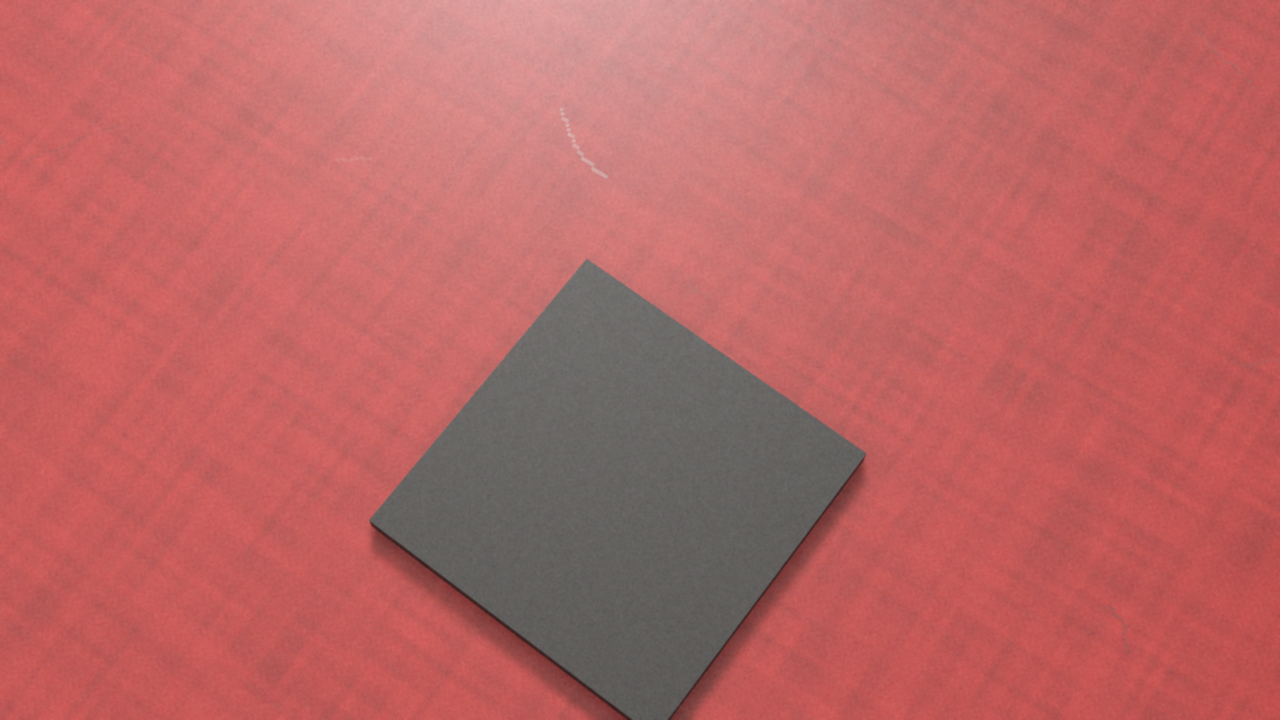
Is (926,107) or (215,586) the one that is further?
(926,107)

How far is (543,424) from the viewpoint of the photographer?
309 mm

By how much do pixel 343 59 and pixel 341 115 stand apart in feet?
0.036

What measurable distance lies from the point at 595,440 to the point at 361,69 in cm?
8.2

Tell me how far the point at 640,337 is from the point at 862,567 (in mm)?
52

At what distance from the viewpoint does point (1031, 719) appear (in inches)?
11.66

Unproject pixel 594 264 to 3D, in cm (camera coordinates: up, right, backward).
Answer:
(1.6, -0.8, -31.9)

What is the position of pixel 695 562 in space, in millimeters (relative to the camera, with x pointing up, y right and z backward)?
(-32, 9, -301)

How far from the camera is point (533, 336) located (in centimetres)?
31.5

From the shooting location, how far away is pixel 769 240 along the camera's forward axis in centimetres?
32.5

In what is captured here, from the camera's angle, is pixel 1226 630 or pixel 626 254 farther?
pixel 626 254

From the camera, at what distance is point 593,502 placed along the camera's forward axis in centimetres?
30.5

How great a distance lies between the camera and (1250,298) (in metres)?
0.321

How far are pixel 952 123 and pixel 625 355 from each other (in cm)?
7.3

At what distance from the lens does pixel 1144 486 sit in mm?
310

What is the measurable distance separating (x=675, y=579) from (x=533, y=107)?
0.292ft

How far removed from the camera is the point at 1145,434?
313 millimetres

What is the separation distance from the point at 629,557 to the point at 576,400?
2.8 cm

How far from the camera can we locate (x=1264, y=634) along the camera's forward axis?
0.301 metres

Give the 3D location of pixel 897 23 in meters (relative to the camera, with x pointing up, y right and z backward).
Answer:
(0.060, 0.046, -0.340)
